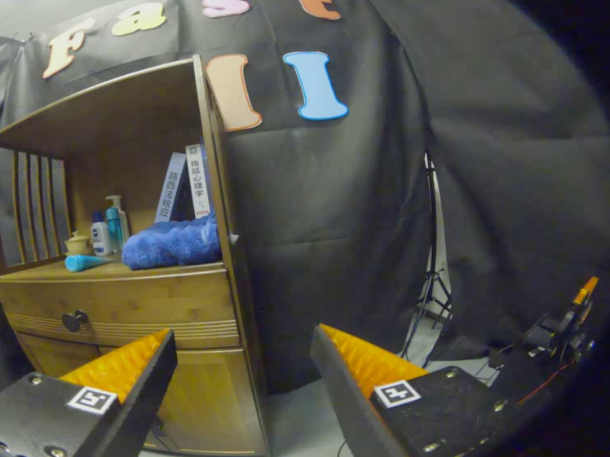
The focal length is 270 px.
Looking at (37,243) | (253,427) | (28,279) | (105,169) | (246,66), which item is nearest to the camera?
(28,279)

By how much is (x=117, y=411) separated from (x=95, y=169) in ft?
2.818

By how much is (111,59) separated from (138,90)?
0.556 metres

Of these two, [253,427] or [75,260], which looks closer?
[75,260]

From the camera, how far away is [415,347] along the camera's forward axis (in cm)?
112.2

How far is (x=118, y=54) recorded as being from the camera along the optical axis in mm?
572

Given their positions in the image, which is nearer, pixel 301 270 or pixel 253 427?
pixel 253 427

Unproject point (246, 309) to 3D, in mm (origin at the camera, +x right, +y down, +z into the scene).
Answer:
(-100, 168, 455)

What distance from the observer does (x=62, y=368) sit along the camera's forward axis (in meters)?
0.294

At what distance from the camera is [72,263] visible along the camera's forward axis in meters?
0.339

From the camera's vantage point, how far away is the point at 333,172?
2.520 ft

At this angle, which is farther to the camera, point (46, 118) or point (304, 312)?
point (304, 312)

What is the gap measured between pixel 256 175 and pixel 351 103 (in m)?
0.417

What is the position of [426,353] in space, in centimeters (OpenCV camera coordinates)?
(62.7, 66.3, 105.7)

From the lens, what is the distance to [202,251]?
0.342 m

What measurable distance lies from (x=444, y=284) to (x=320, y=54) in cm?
109.8

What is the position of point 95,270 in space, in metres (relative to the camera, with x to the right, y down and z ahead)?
(-0.366, 0.087, 0.361)

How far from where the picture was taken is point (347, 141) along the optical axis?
76.9cm

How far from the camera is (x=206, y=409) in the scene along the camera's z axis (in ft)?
1.193

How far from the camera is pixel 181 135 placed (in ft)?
2.202

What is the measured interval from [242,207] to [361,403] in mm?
700

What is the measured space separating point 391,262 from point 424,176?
0.360m

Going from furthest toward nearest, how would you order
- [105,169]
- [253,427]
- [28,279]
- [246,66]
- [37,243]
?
[246,66] → [105,169] → [37,243] → [253,427] → [28,279]
